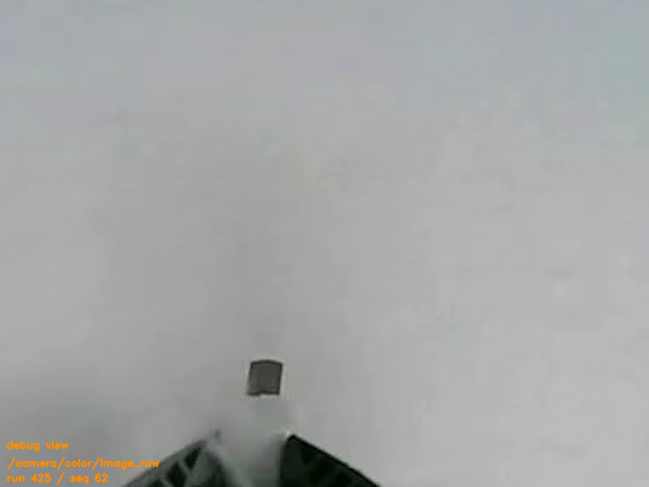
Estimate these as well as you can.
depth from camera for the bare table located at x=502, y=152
Somewhere near 8.5 inches.
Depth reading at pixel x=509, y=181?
8.3 inches from the camera.
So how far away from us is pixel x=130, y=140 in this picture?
I'd say 7.9 inches.
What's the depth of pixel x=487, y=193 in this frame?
Its depth is about 8.2 inches.
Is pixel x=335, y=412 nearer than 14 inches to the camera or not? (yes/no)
Yes
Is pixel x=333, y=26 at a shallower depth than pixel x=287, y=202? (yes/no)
No
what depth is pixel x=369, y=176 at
I'd estimate 8.1 inches.
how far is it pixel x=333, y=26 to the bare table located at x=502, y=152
About 2.4 inches, straight-line.
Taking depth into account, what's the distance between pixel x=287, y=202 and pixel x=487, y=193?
That's roughly 2.1 inches.
